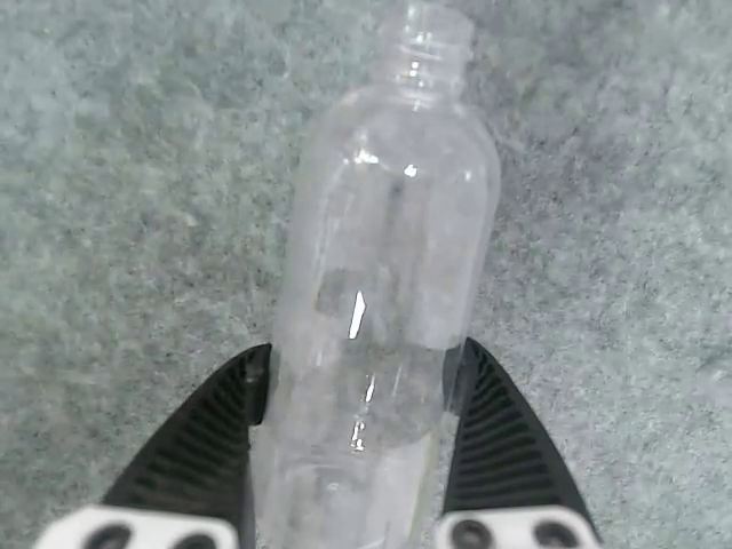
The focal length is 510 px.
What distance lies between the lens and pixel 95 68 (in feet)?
0.476

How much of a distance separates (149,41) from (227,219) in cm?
5.4

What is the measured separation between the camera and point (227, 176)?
15.9 cm

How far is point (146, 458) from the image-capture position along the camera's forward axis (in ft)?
0.290

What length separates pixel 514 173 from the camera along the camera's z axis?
0.175 m

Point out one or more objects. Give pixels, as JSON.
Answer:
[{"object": "clear open bottle", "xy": [389, 262]}]

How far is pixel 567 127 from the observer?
17.5 centimetres

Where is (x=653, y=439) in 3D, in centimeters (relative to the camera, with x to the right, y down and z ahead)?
(11.6, 6.9, 21.7)

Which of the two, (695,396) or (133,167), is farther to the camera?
(695,396)

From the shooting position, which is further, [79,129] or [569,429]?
[569,429]

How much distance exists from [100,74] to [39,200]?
0.040 metres

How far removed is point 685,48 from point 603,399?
0.432 feet

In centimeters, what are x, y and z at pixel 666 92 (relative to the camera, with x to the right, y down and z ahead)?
(10.0, -6.3, 17.9)

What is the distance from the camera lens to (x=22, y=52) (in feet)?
0.463

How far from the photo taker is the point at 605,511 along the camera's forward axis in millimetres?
222

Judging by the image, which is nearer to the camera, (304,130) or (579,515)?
(579,515)

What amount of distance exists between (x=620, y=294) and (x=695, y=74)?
0.265ft

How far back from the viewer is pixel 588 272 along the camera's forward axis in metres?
0.191
